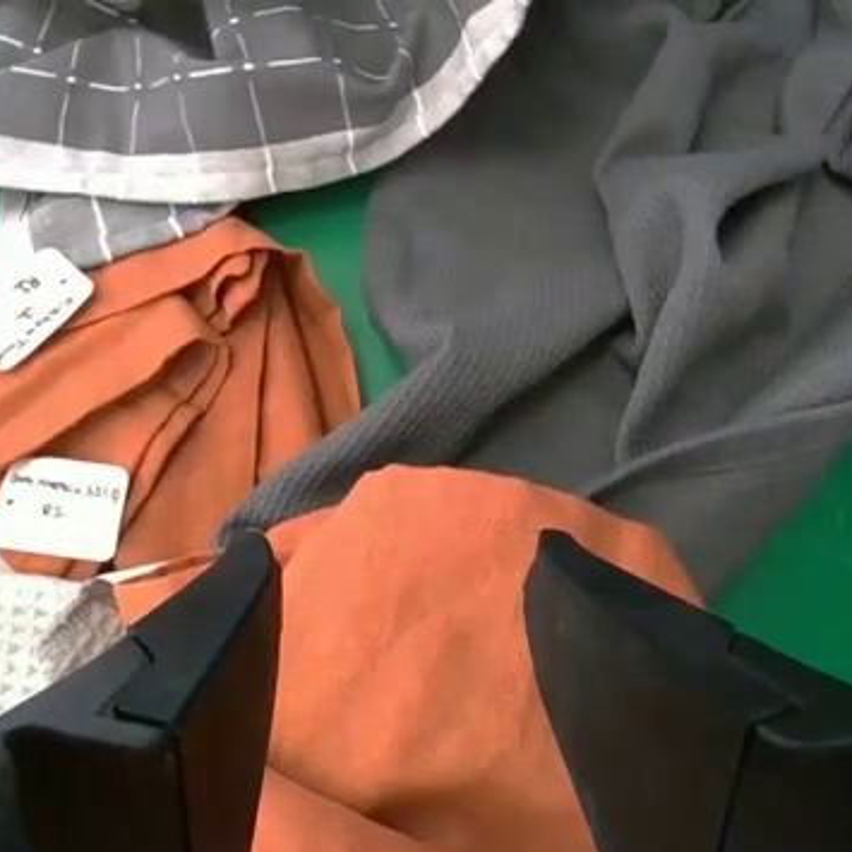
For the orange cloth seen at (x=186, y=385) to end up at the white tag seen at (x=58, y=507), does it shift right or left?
left
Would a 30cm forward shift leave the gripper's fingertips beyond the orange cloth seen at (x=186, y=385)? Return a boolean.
true
